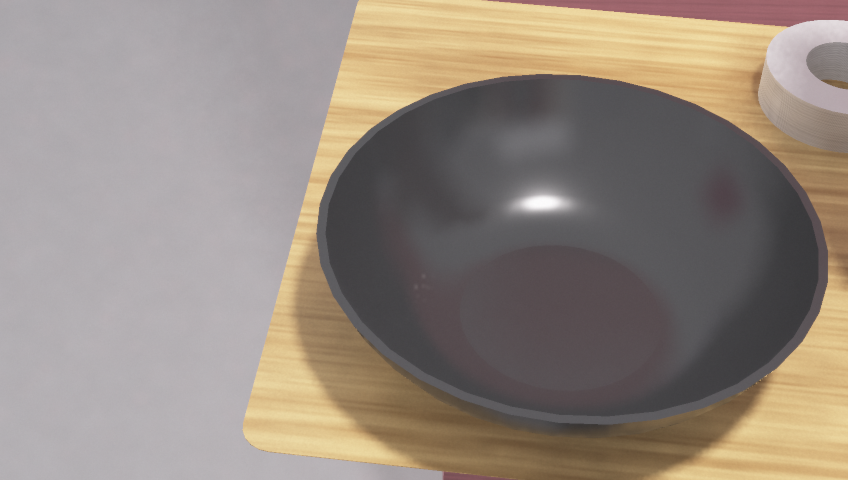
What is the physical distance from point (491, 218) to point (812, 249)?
0.117 metres

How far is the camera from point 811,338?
1.662 feet

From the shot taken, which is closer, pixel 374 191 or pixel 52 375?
pixel 374 191

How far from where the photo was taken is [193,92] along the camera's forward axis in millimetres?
1985

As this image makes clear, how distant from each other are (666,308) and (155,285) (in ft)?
4.174

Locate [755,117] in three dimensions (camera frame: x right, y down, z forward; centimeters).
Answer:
(13.4, -4.9, 59.5)

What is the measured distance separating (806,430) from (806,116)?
150 millimetres

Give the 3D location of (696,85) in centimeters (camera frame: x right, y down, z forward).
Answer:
(11.2, -6.4, 60.9)

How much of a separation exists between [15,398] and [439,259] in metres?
1.169

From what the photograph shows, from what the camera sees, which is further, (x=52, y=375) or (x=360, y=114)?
(x=52, y=375)

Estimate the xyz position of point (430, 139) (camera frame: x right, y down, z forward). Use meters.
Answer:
(0.002, -0.036, 0.528)

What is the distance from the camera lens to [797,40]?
60.2cm

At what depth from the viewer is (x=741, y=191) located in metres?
0.514

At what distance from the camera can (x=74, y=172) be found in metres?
1.861

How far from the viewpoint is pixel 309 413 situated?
18.80 inches

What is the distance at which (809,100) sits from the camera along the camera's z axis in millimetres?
573

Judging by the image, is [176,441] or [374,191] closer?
[374,191]

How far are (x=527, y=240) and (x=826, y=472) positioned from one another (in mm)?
134

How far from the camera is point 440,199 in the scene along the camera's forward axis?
0.530m

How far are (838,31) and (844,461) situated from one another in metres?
0.212

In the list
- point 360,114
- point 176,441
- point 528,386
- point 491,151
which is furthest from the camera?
point 176,441

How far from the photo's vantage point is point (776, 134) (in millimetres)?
587

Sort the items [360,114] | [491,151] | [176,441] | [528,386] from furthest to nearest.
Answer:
[176,441]
[360,114]
[491,151]
[528,386]
